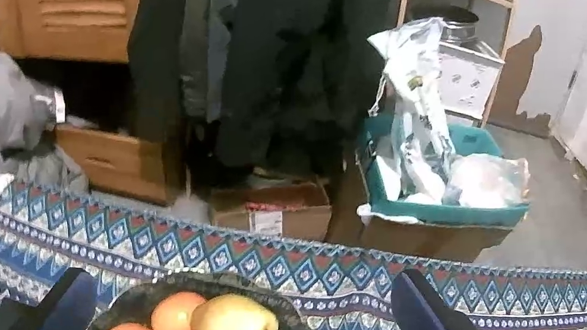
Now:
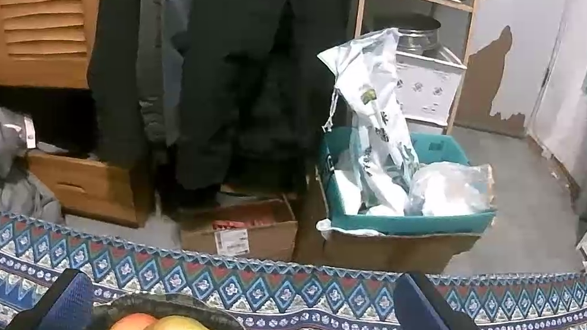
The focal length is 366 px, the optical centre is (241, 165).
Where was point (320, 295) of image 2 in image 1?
[369, 278]
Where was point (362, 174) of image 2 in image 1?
[403, 161]
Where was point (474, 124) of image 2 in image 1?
[500, 122]
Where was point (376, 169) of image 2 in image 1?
[417, 157]
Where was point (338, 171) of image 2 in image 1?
[379, 156]
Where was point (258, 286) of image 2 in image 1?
[305, 268]
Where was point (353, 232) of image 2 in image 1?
[393, 218]
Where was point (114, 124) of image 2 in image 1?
[153, 98]
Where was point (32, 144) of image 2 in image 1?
[61, 118]
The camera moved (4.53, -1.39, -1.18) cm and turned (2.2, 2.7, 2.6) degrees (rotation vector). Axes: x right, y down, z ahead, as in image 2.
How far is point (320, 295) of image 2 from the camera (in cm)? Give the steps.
Match in image 1: (369, 278)
Lens distortion: too large to triangulate
Depth: about 42.2 cm
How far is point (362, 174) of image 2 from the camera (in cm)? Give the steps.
Match in image 1: (403, 161)
Lens distortion: too large to triangulate
Depth: about 68.1 cm
